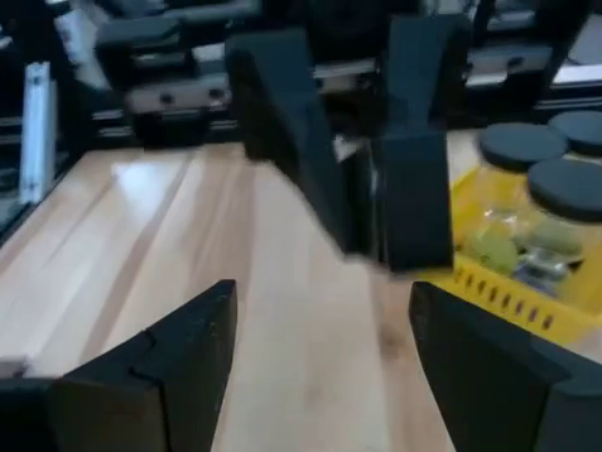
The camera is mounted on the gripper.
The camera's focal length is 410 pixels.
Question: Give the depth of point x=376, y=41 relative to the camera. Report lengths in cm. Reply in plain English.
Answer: 15.5 centimeters or so.

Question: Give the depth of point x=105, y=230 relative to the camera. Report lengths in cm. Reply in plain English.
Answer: 36.5 centimeters or so.

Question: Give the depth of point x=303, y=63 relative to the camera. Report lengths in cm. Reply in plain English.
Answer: 13.6 centimeters or so.

